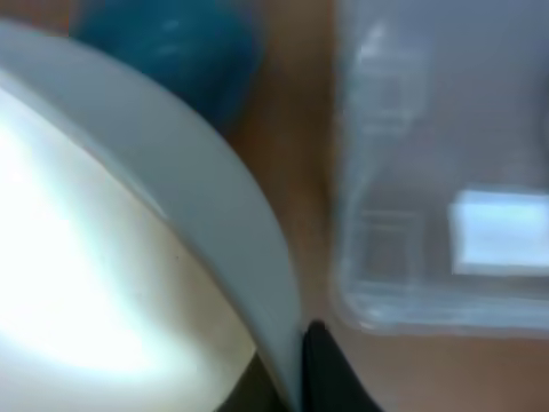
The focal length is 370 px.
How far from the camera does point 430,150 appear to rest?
387 millimetres

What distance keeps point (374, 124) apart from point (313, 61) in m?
0.099

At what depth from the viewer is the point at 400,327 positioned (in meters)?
0.351

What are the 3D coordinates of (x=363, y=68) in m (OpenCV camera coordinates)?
(0.099, -0.153, 0.409)

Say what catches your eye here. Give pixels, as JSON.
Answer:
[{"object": "cream bowl", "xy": [58, 263]}]

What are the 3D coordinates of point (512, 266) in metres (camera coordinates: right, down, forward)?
(0.239, 0.060, 0.360)

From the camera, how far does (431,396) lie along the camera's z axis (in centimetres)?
33.7

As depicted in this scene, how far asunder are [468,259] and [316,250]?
153 millimetres

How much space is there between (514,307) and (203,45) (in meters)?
0.402

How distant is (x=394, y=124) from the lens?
0.394 metres

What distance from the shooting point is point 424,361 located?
0.344 m

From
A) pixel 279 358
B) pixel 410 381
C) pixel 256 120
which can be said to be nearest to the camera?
pixel 279 358

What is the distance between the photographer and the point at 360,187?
0.380 m

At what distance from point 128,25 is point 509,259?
44.5cm

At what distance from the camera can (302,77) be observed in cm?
40.9

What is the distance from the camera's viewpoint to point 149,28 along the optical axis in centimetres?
37.3

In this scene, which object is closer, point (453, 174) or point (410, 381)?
point (410, 381)
